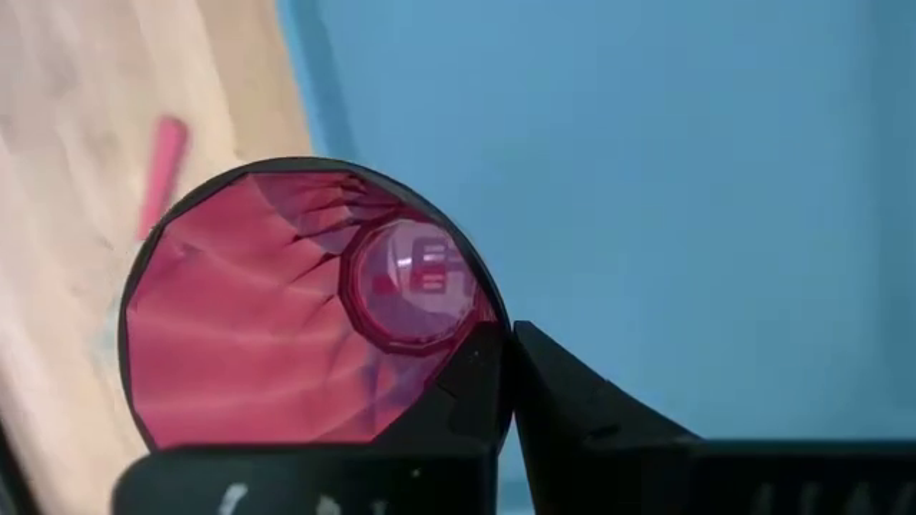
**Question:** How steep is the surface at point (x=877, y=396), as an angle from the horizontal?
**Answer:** Approx. 7°

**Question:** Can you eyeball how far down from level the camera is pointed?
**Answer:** Approx. 75°

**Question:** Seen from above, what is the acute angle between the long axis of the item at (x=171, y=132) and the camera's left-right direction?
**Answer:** Approx. 69°

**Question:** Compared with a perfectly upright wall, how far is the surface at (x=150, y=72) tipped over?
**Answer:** Approx. 90°

